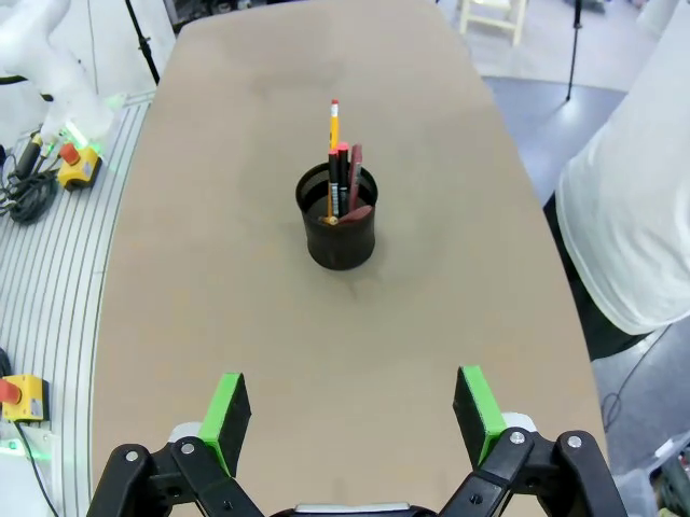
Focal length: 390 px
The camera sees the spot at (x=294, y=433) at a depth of 37.7 cm.
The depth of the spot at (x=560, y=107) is 194.3 cm.
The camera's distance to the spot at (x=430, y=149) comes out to 54.0 cm.
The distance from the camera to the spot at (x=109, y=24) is 94.1 cm.
